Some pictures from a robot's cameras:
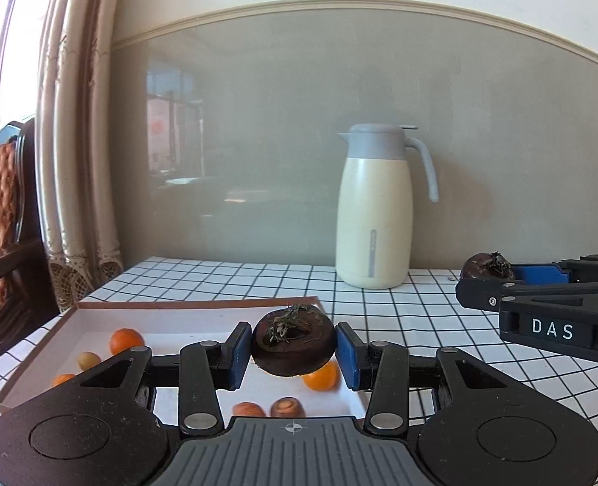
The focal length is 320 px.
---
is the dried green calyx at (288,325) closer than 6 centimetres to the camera no
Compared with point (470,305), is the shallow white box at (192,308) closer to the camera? no
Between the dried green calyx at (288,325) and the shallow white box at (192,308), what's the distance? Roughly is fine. 28 centimetres
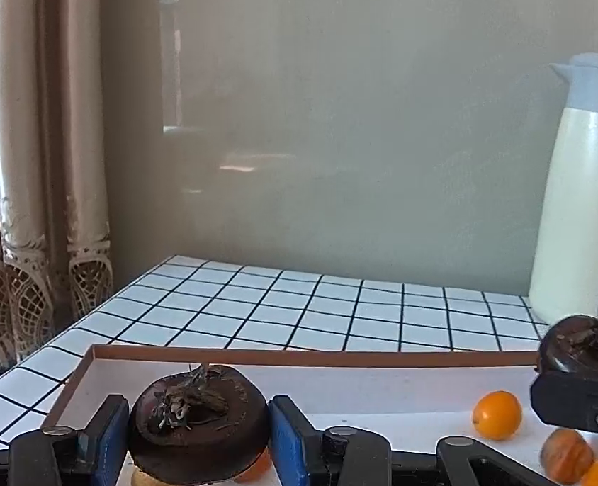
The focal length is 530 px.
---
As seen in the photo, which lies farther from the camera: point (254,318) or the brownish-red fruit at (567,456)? point (254,318)
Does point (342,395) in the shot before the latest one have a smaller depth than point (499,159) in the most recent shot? yes
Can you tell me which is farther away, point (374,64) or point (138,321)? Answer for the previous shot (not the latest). point (374,64)
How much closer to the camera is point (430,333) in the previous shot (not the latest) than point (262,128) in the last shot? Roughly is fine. 24 centimetres
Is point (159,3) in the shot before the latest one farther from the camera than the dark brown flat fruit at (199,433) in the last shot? yes
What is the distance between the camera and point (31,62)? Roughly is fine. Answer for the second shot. 53 centimetres
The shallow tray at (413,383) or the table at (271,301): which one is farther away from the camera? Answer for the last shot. the table
